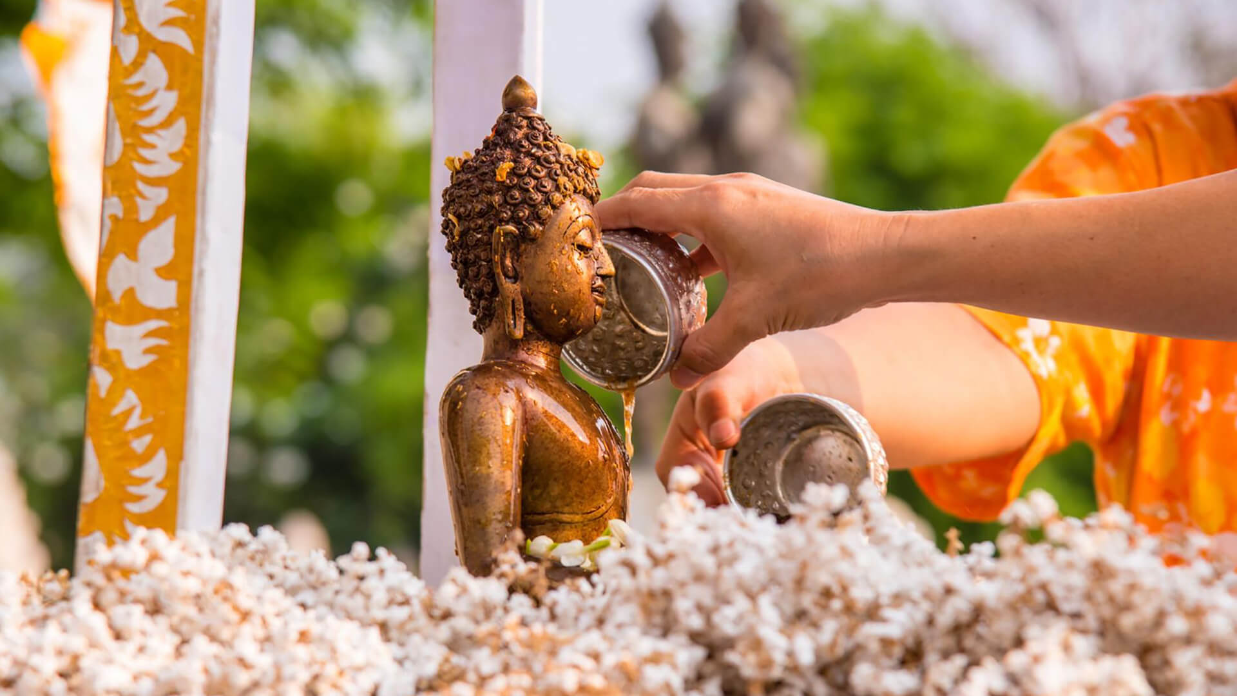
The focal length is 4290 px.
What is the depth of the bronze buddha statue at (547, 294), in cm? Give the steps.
Edges: (519, 74), (557, 543)
Actual size: about 20.4 cm
Apparent size = sqrt((557 - 519)^2 + (543 - 74)^2) = 471 px
Distance from the camera = focal length * actual size / apparent size = 4290 * 20.4 / 471 = 185.8 cm
